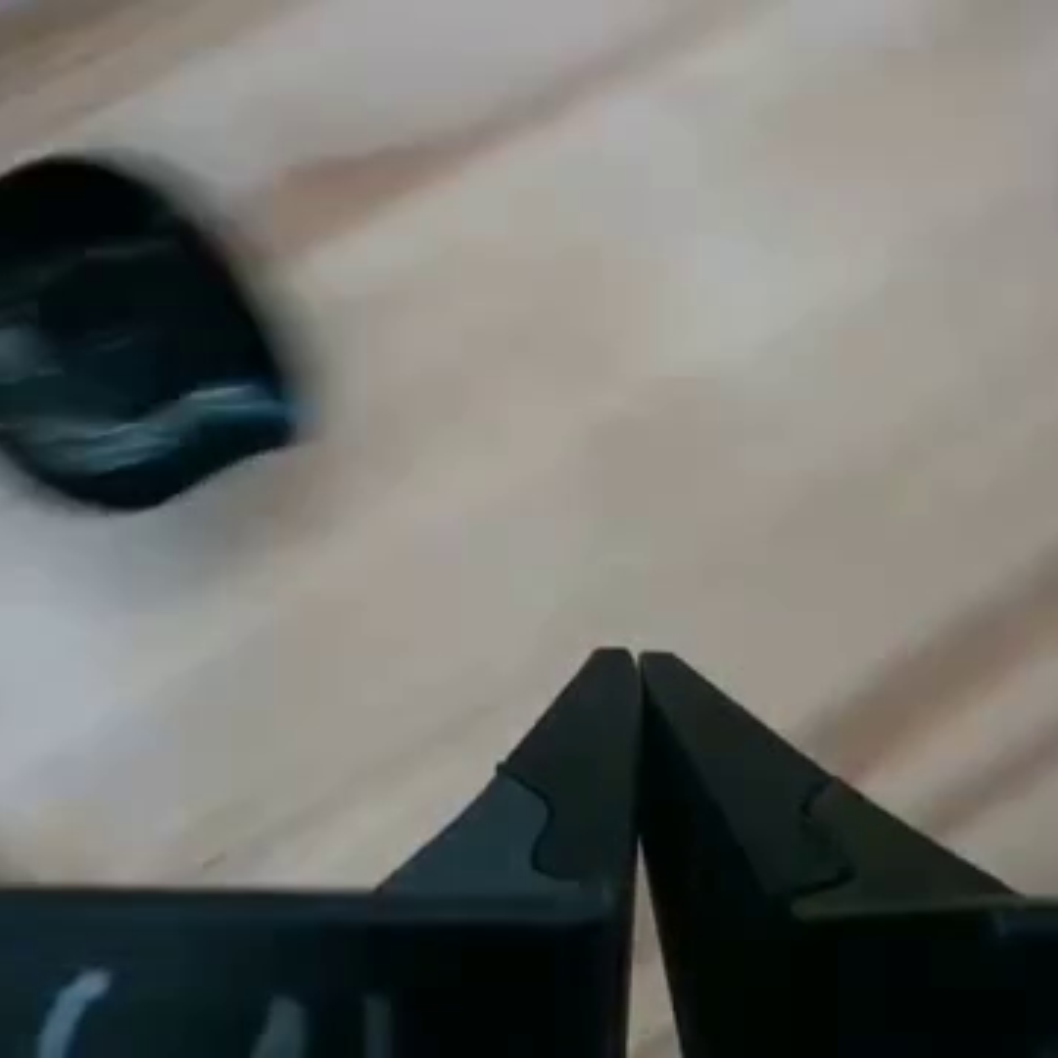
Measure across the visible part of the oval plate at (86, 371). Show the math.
True span ≈ 8.9 cm
Edge pixels: (17, 172), (173, 499)
Apparent span = √((173 - 17)² + (499 - 172)²) = 362 px
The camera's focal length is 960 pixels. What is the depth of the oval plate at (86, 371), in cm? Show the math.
Distance = focal length × true span / apparent span = 960 × 8.9 / 362 = 23.6 cm
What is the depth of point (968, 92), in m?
0.305
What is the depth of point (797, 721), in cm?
34.4
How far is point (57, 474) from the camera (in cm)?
24.6
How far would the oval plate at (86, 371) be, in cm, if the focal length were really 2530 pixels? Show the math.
Distance = focal length × true span / apparent span = 2530 × 8.9 / 362 = 62.2 cm
